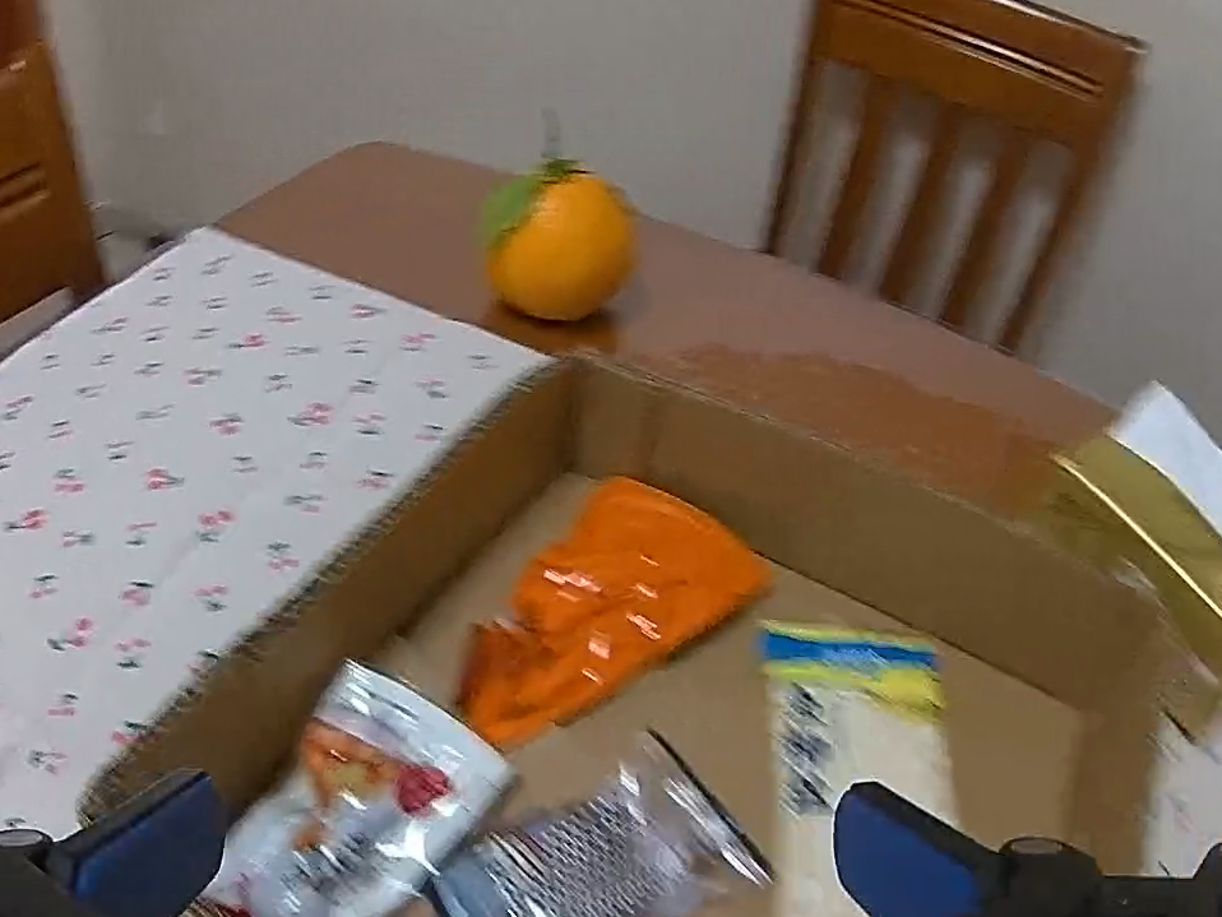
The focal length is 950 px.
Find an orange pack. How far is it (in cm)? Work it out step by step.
Pixel: (618, 610)
Edges: (529, 555), (647, 673)
Apparent size = sqrt((647 - 529)**2 + (673 - 555)**2) = 167 px
True size ~ 6.2 cm
Depth = focal length * true size / apparent size = 950 * 6.2 / 167 = 35.3 cm
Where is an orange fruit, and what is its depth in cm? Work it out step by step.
Pixel: (560, 259)
Edges: (495, 188), (622, 288)
Apparent size = sqrt((622 - 495)**2 + (288 - 188)**2) = 162 px
True size ~ 8.5 cm
Depth = focal length * true size / apparent size = 950 * 8.5 / 162 = 49.8 cm
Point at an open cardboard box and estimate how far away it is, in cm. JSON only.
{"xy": [885, 482], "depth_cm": 32.9}
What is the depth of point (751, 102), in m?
1.11
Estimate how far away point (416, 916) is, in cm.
26.7
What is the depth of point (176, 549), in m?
0.38
